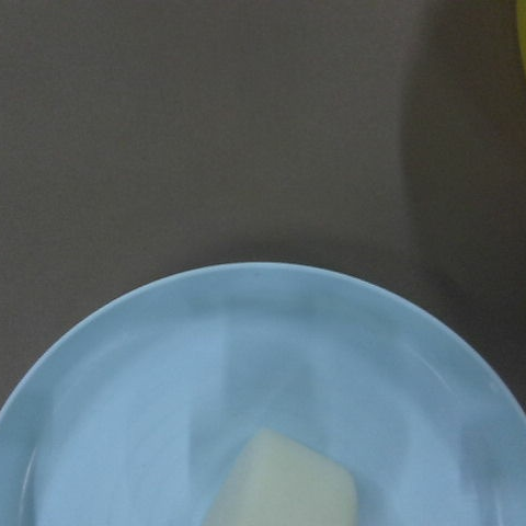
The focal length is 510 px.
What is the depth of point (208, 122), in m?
0.18
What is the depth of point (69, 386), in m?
0.17
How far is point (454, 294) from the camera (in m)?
0.18
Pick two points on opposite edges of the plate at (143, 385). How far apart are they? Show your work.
Real size ≈ 15.3 cm
Edges: (11, 394), (511, 394)
Apparent size = 511 - 11 = 500 px
